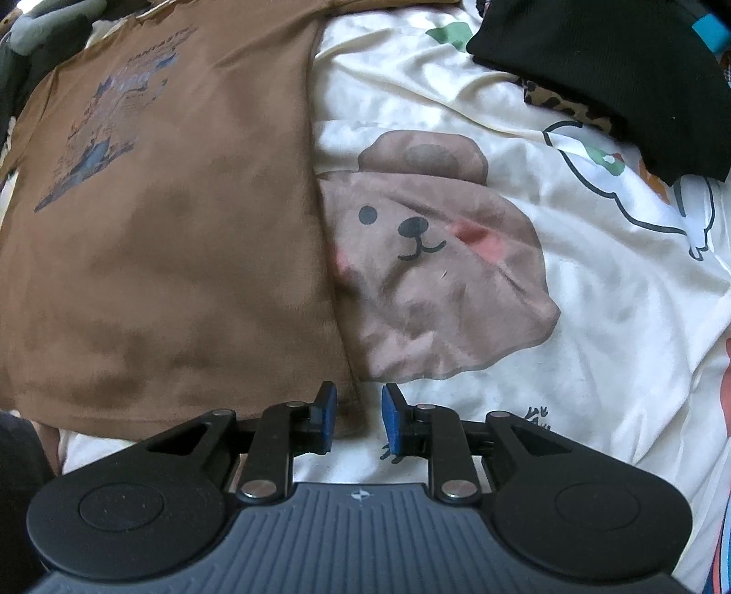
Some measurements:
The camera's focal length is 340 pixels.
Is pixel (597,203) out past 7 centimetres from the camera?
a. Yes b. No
a
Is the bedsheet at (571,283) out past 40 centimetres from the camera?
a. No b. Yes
a
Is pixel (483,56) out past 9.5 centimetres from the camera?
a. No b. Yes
b
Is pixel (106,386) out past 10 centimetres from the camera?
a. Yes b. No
a
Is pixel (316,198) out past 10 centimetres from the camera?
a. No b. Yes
b
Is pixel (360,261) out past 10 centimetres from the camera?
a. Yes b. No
a
